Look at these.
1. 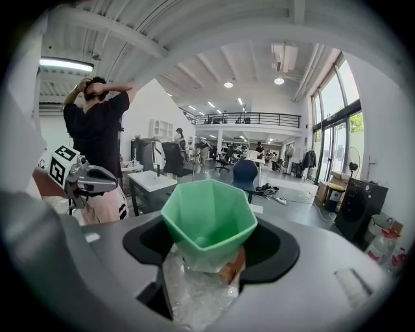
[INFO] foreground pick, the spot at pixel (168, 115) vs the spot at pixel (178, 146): spot at pixel (178, 146)
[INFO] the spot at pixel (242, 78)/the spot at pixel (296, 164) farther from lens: spot at pixel (242, 78)
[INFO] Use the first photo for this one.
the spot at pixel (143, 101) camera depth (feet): 8.8
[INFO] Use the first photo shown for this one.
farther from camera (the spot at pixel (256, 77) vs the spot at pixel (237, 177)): spot at pixel (256, 77)
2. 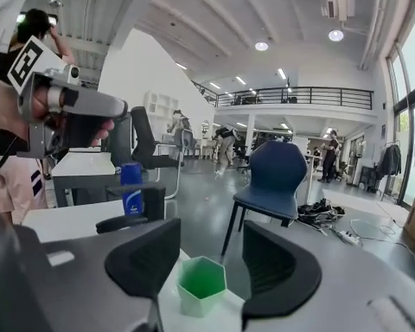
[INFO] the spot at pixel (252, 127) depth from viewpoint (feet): 19.3
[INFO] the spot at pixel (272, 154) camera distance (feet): 3.2
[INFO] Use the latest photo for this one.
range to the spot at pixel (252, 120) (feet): 19.2
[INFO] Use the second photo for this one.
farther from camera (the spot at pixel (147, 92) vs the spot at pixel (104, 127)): spot at pixel (147, 92)
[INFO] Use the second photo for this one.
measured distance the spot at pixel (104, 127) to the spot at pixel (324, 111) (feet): 20.3
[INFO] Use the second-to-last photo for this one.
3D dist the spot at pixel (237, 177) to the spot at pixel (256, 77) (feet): 23.3
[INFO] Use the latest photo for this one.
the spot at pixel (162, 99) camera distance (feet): 11.4
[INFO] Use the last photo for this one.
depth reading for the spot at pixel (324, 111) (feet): 12.1
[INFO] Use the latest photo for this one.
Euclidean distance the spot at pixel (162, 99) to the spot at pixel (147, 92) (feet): 1.7
